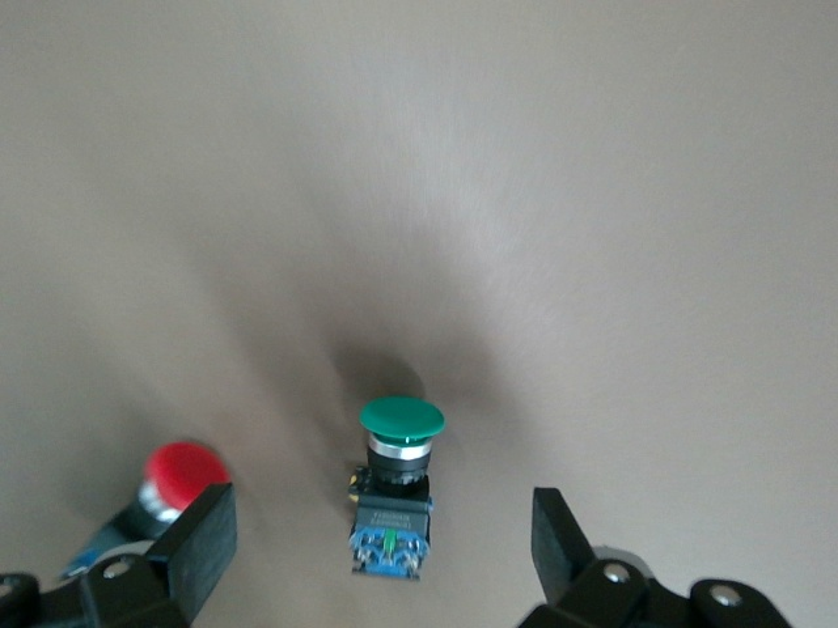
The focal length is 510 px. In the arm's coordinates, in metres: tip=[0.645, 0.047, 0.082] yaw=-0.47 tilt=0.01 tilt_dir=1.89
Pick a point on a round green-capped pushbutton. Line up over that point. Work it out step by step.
Round green-capped pushbutton: pixel (397, 419)
Spot straight below the gripper: (396, 439)
Offset right in the picture ≈ 0.000 m
Offset up in the picture ≈ 0.007 m
Picture right, in the arm's axes = (cos(yaw), sin(yaw)) = (cos(-0.47), sin(-0.47)) = (0.892, -0.453)
Picture up, in the arm's axes = (-sin(yaw), cos(yaw)) = (0.453, 0.892)
Move = offset right · picture right + offset up · picture up = 0.000 · (0.892, -0.453) + 0.007 · (0.453, 0.892) = (0.003, 0.006) m
New position = tip + move = (0.645, 0.047) + (0.003, 0.006) = (0.648, 0.053) m
Distance to move = √(0.003² + 0.006²) = 0.007 m
Lined up already (within 0.02 m)? 0.007 < 0.02, so yes
